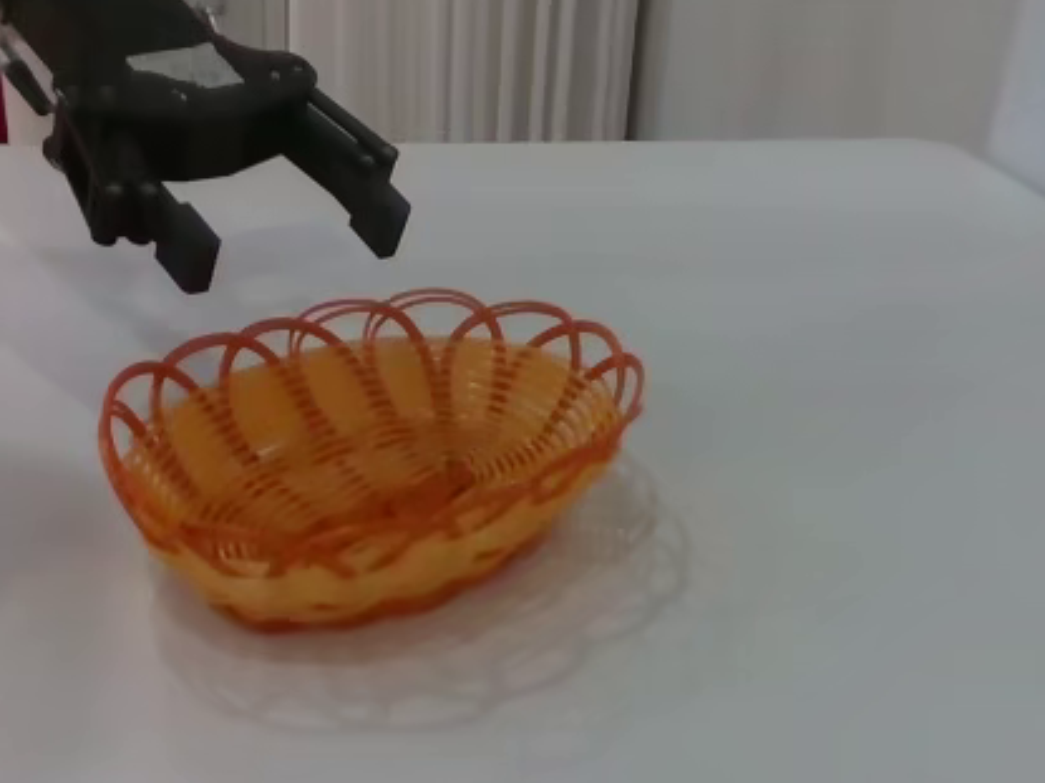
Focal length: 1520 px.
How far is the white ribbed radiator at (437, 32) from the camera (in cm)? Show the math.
Actual size: about 39.7 cm
Edges: (290, 32), (633, 32)
Apparent size = 633 - 290 = 343 px
Distance from the camera = focal length * actual size / apparent size = 1520 * 39.7 / 343 = 175.9 cm
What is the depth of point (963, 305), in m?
0.670
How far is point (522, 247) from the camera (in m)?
0.708
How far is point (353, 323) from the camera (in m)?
0.613
